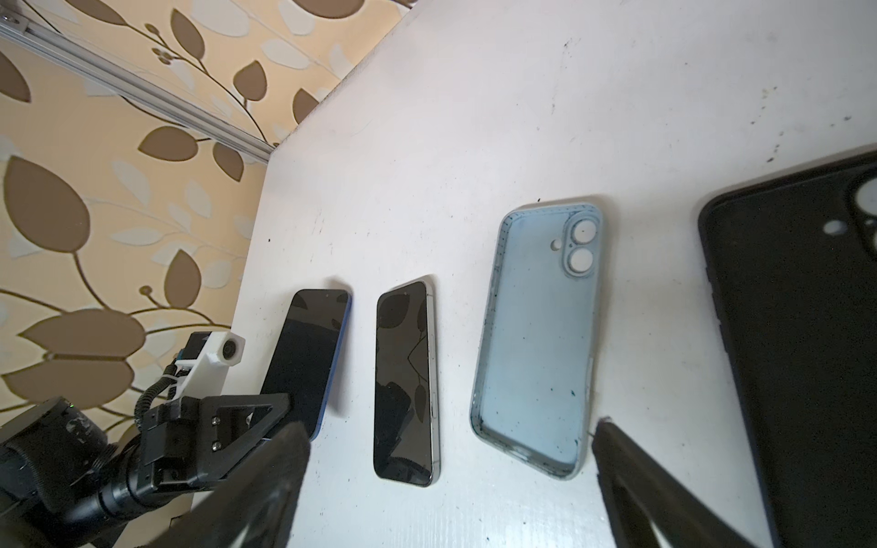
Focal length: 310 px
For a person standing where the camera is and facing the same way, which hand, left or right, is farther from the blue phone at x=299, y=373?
right
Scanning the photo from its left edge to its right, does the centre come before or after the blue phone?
after
